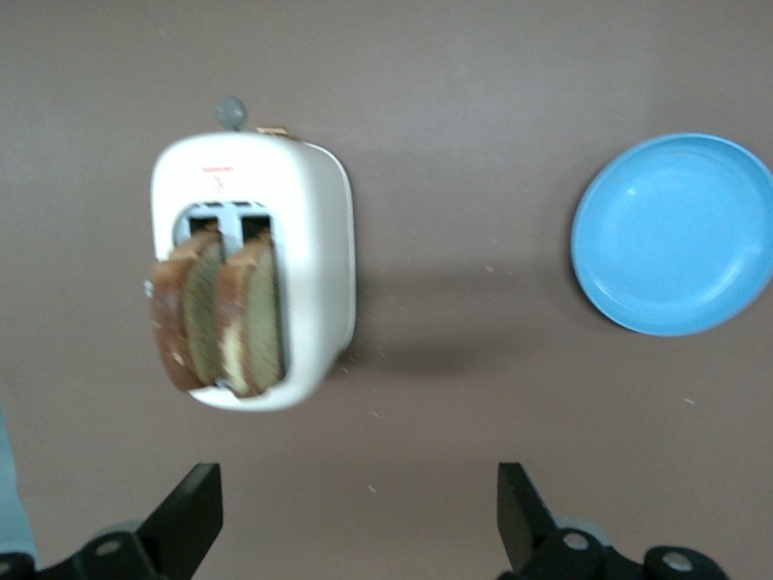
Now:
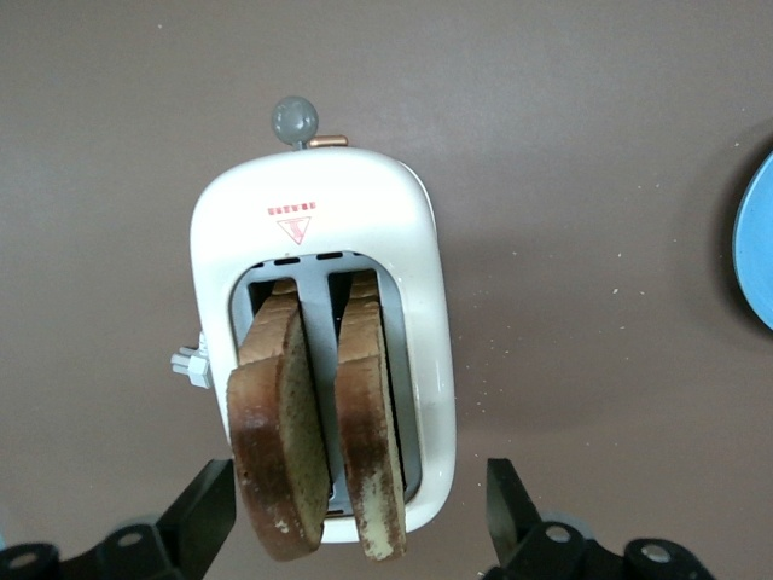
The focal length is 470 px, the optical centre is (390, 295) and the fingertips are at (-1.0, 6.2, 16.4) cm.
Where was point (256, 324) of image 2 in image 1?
[187, 242]
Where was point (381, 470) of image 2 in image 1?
[239, 328]
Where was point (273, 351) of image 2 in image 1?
[190, 255]
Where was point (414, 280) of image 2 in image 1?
[294, 226]
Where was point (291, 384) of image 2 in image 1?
[200, 279]
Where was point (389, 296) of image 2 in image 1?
[278, 235]
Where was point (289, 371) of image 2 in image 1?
[199, 270]
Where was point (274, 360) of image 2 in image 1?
[188, 259]
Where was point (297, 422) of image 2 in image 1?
[202, 304]
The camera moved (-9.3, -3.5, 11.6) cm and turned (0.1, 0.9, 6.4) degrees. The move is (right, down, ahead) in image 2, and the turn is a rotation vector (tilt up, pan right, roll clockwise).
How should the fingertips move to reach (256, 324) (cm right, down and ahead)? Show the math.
In image 1: (187, 242)
Lens distortion: small
Corrected for the turn = (187, 242) rotated by (-0.1, -0.9, -6.4) degrees = (174, 266)
Shift in x = 174 − 256 = -82 px
Pixels from centre = 174 − 390 = -216 px
Depth = (focal length × move right − pixels from centre × move ahead) / shift = (470 × (-9.3) − (-216) × 11.6) / (-82) = (-4371 − (-2505.6)) / (-82) = -1865.4 / (-82) = 22.7 cm
Right of the camera = (x − centre x) × depth / focal length = (256 − 390) × 22.7 / 470 = -6.5 cm
Down from the camera = (y − centre y) × depth / focal length = (324 − 295) × 22.7 / 470 = 1.4 cm
Offset = (right, down, depth) − fingertips = (-6.5, 1.4, 22.7) − (-1.0, 6.2, 16.4) = (-5.5, -4.8, 6.3) cm
Would closing now pinch that exact spot? no
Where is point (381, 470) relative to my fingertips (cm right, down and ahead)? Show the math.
In image 1: (239, 328)
Lens distortion: small
Corrected for the turn = (239, 328) rotated by (-0.1, -0.9, -6.4) degrees = (236, 346)
Shift in x = 236 − 381 = -145 px
Pixels from centre = 236 − 390 = -154 px
Depth = (focal length × move right − pixels from centre × move ahead) / shift = (470 × (-9.3) − (-154) × 11.6) / (-145) = (-4371 − (-1786.4)) / (-145) = -2584.6 / (-145) = 17.8 cm
Right of the camera = (x − centre x) × depth / focal length = (381 − 390) × 17.8 / 470 = -0.3 cm
Down from the camera = (y − centre y) × depth / focal length = (470 − 295) × 17.8 / 470 = 6.6 cm
Offset = (right, down, depth) − fingertips = (-0.3, 6.6, 17.8) − (-1.0, 6.2, 16.4) = (0.7, 0.4, 1.4) cm
Would closing now pinch that exact spot? maybe
